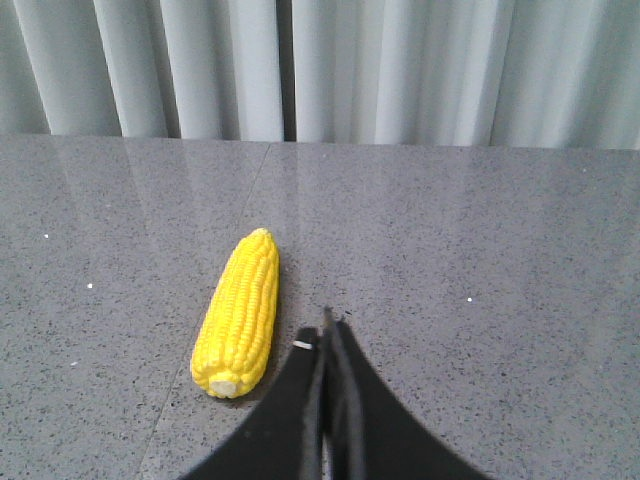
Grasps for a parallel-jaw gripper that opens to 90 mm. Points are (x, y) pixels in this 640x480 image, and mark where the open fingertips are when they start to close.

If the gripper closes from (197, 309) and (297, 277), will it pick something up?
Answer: Yes

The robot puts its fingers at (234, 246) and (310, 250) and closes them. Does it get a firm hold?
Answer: No

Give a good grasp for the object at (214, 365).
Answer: [[206, 305], [289, 308]]

